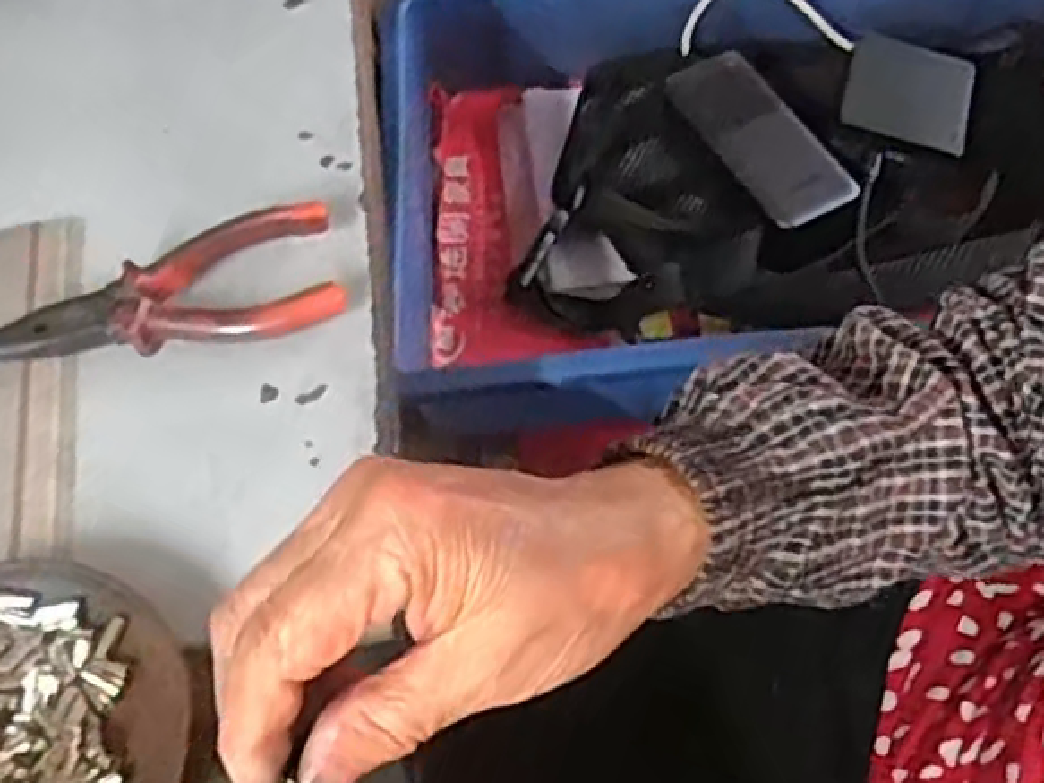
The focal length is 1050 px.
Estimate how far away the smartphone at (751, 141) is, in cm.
59.2
